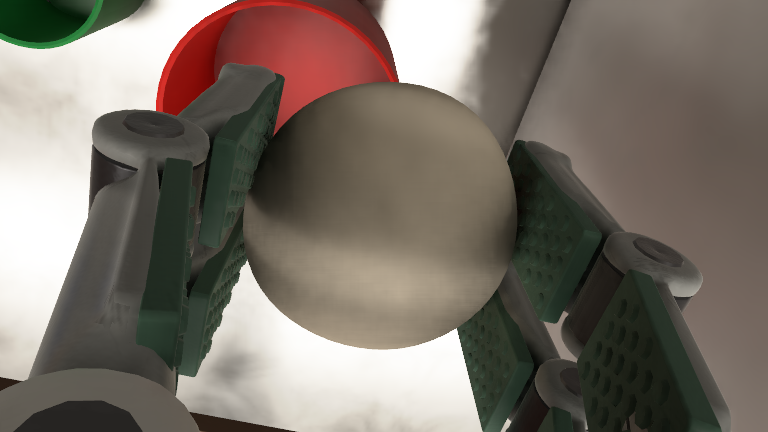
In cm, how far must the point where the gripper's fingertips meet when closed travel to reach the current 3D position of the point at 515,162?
3.7

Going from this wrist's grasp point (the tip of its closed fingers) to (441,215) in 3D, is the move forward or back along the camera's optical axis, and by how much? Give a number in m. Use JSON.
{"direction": "back", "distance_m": 0.026}

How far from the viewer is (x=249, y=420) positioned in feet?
1.62

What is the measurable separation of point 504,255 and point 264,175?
51 mm

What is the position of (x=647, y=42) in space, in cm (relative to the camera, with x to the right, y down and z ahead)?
(11.0, -7.3, 23.8)

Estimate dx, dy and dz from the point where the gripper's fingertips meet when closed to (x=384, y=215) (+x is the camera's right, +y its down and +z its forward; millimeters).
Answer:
(2, -4, -28)

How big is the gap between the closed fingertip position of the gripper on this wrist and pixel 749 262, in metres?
0.11

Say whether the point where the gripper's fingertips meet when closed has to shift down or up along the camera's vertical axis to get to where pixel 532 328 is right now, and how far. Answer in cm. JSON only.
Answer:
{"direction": "down", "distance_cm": 2.0}

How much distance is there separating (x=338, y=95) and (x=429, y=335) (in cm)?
5.2

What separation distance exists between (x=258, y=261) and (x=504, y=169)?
0.05 metres

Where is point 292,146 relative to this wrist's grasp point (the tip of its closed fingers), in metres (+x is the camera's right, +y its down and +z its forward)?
(-0.016, -0.017, -0.020)

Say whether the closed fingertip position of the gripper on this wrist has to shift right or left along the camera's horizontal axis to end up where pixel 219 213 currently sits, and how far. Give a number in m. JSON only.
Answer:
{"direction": "left", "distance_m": 0.025}

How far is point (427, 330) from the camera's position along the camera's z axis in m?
0.11

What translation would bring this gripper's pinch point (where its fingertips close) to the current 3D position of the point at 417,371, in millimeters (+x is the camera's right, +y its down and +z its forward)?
(30, 125, 343)

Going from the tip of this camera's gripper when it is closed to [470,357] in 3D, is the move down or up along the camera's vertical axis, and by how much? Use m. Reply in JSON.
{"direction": "down", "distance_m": 0.029}

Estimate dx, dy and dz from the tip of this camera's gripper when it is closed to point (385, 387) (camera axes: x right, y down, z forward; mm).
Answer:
(3, 141, 350)

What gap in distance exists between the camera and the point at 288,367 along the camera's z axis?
1.530ft

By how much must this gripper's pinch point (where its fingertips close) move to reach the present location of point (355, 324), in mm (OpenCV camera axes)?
(-4, 17, -20)

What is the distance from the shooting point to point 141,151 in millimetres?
76

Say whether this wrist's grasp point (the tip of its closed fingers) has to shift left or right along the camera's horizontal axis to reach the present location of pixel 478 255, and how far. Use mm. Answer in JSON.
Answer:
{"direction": "right", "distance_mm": 20}
